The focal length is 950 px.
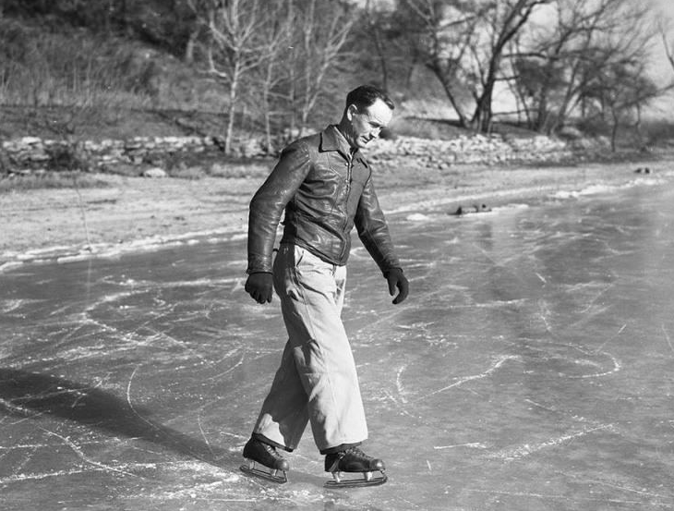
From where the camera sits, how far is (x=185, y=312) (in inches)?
312

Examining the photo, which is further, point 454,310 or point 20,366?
point 454,310

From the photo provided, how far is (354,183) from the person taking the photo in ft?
13.4

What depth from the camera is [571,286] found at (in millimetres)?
9062

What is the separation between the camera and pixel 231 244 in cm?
1237

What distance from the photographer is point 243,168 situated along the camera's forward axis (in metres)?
22.6

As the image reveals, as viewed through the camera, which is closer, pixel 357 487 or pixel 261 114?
pixel 357 487

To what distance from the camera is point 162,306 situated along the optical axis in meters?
8.21

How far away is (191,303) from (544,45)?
113 feet

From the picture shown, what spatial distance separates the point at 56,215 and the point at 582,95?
33.3 metres

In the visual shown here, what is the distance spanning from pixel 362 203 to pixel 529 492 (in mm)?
1428

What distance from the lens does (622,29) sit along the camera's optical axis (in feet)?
134

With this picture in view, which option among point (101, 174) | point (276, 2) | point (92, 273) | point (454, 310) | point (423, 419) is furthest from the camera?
point (276, 2)

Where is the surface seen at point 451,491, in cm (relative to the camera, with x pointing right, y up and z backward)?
(48, -98, -395)

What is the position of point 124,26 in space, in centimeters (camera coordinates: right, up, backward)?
(-865, 930, -3849)

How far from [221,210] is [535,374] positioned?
11.0 m

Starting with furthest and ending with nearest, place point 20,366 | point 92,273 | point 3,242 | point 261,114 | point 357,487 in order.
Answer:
1. point 261,114
2. point 3,242
3. point 92,273
4. point 20,366
5. point 357,487

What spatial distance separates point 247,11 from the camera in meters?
28.1

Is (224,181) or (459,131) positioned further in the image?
(459,131)

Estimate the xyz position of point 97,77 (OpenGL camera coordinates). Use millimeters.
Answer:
(-6848, 5094, -27087)

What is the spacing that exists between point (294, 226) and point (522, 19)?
37633mm

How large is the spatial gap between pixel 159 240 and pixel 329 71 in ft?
58.5

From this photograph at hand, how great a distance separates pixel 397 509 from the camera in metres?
3.77
